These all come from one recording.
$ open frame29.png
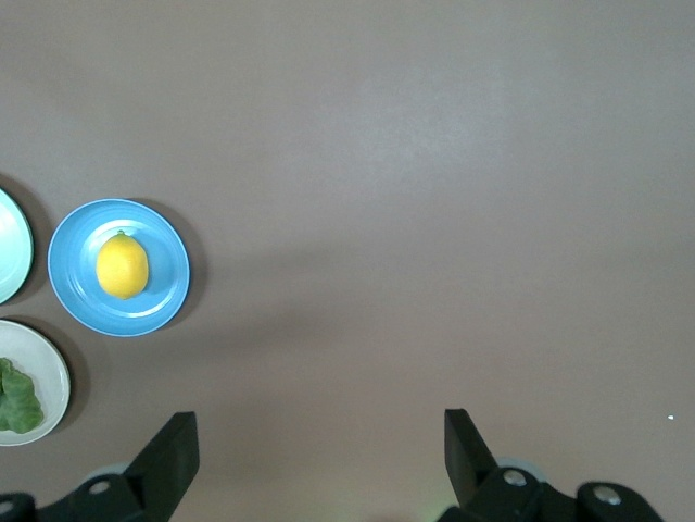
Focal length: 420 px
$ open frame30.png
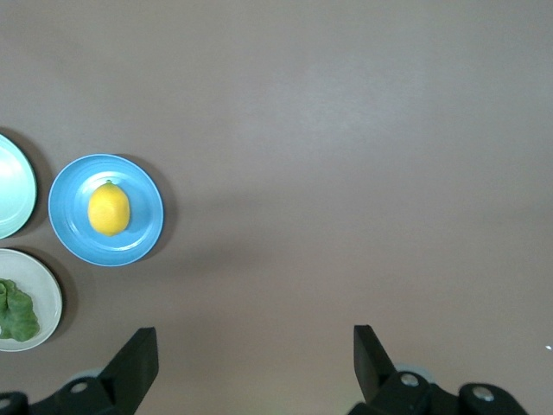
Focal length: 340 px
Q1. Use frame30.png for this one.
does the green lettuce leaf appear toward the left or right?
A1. Left.

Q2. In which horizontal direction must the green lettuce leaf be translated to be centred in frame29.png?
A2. Right.

